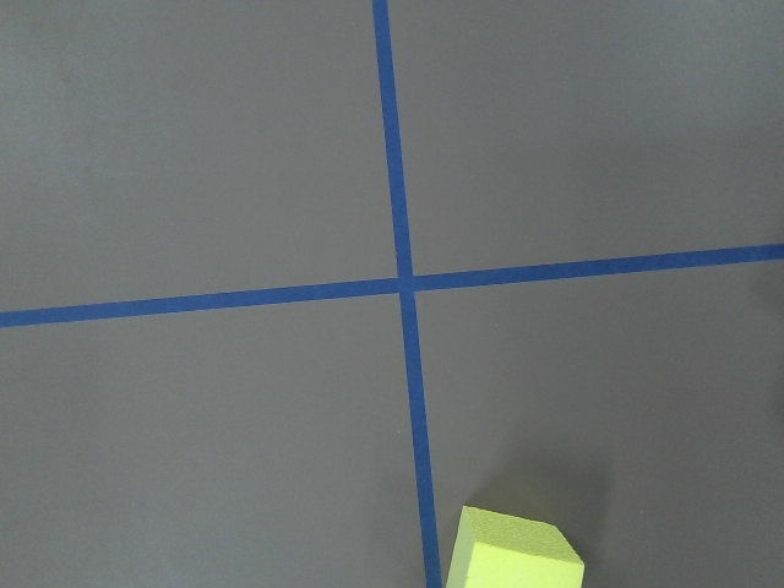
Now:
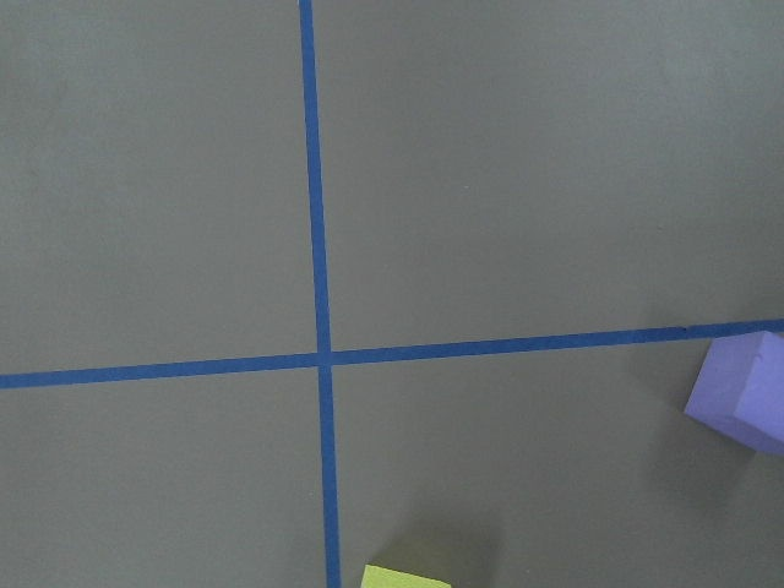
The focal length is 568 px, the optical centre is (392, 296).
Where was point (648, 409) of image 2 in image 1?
[773, 334]
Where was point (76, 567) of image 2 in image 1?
[148, 511]
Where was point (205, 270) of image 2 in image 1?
[270, 187]
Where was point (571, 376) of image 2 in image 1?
[687, 299]
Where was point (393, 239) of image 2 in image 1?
[482, 147]
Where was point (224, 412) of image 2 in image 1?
[299, 344]
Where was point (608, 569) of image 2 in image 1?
[725, 507]
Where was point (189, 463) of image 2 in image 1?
[263, 400]
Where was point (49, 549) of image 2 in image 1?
[118, 492]
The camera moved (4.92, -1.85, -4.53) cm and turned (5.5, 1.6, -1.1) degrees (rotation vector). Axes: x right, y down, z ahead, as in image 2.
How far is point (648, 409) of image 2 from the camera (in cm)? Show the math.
In image 1: (773, 334)
Lens distortion: small
Corrected for the turn = (773, 334) rotated by (-5.5, -1.6, 1.1) degrees = (753, 395)
Shift in x = 753 - 648 = 105 px
Pixels from centre = 753 - 392 = 361 px
Depth = (focal length * move right - pixels from centre * move ahead) / shift = (568 * 4.92 - 361 * (-4.53)) / 105 = (2794.56 - (-1635.33)) / 105 = 4429.89 / 105 = 42.2 cm
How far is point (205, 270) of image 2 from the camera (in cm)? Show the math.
In image 1: (270, 187)
Lens distortion: small
Corrected for the turn = (270, 187) rotated by (-5.5, -1.6, 1.1) degrees = (257, 240)
Shift in x = 257 - 205 = 52 px
Pixels from centre = 257 - 392 = -135 px
Depth = (focal length * move right - pixels from centre * move ahead) / shift = (568 * 4.92 - (-135) * (-4.53)) / 52 = (2794.56 - 611.55) / 52 = 2183.01 / 52 = 42.0 cm
